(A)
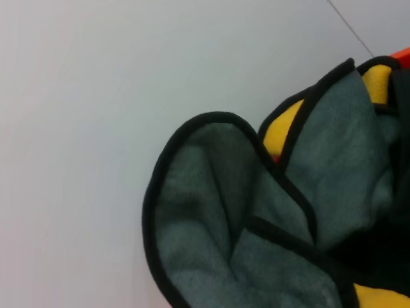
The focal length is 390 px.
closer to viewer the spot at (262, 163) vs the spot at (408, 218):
the spot at (408, 218)
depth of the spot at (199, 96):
30.1 centimetres
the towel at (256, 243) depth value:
25.0 centimetres
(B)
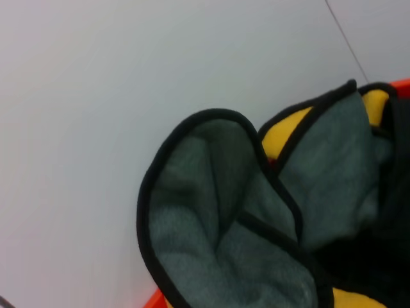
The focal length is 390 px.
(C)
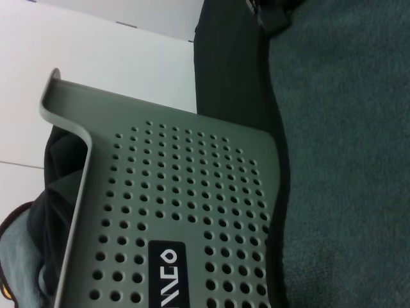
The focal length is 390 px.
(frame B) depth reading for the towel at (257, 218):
27.5 centimetres
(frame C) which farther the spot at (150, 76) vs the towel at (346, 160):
the spot at (150, 76)
